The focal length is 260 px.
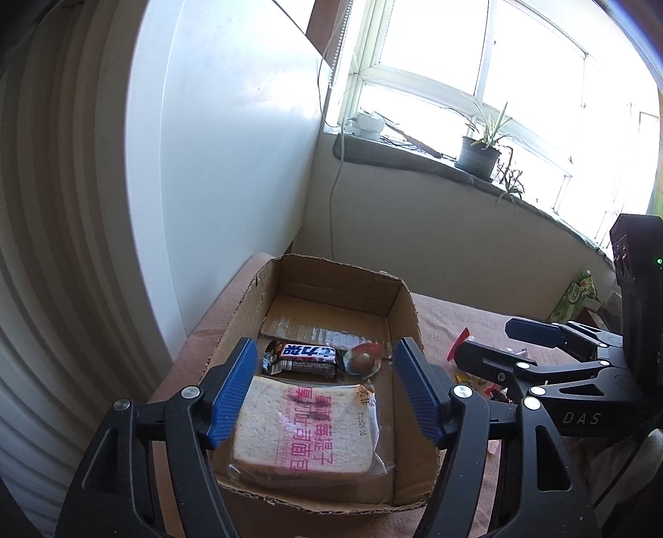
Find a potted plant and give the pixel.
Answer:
[481,153]

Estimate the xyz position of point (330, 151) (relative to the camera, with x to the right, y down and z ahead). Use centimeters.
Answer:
(1.3, -36.3, 68.4)

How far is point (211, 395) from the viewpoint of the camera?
7.2 cm

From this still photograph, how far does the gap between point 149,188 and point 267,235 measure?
1.160 ft

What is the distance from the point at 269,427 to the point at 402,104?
1545mm

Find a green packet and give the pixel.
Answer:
(576, 296)

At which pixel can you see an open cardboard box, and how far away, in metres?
[404,315], 0.284 metres

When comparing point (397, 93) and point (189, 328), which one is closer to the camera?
point (189, 328)

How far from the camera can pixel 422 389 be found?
0.254ft

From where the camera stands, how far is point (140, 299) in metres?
0.167

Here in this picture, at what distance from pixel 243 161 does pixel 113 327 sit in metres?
0.259

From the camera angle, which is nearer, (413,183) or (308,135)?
(308,135)

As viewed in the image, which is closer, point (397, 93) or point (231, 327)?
point (231, 327)

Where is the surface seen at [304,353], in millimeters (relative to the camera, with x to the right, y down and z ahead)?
(-21, 77, 243)

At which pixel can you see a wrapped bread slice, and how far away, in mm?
[307, 431], 160 mm

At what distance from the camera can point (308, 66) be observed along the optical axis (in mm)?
373

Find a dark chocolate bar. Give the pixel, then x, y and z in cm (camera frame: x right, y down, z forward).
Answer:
[303,360], at (-2.3, 8.2, 23.6)

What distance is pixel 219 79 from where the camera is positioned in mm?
169

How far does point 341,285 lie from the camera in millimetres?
327

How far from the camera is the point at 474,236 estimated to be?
0.734 metres

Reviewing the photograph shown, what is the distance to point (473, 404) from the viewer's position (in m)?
0.062

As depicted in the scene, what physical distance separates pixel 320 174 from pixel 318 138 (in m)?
0.110
